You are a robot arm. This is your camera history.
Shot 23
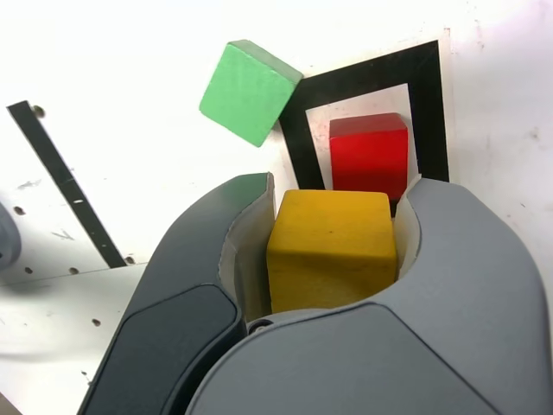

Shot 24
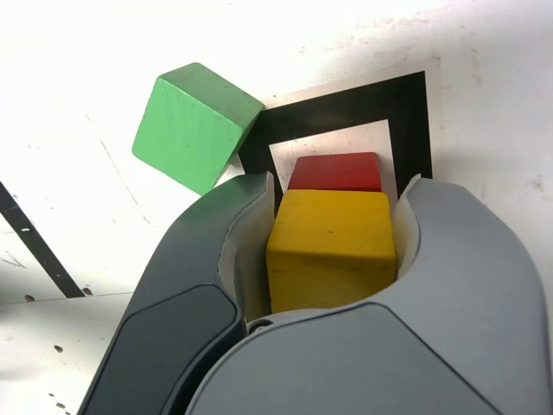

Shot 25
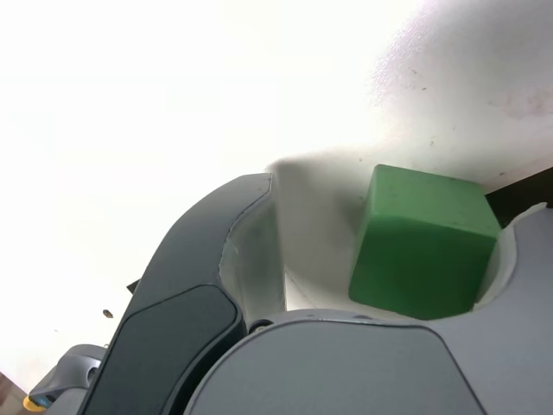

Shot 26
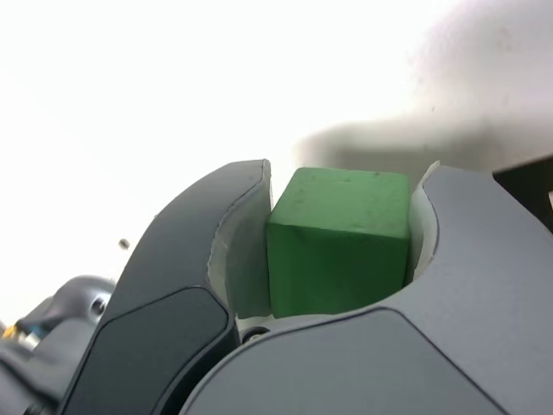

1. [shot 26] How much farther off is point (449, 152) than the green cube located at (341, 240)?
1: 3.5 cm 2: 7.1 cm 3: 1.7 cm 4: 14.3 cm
2
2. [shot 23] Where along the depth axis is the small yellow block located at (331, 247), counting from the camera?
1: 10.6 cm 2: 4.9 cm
1
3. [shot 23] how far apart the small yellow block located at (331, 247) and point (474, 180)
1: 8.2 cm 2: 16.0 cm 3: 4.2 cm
2
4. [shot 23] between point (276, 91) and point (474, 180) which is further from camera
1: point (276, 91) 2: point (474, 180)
2
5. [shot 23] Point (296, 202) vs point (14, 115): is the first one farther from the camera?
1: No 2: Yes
1
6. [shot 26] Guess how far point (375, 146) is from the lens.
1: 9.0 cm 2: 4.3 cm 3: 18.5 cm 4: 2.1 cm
3
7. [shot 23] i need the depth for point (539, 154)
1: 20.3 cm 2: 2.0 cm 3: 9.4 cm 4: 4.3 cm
1
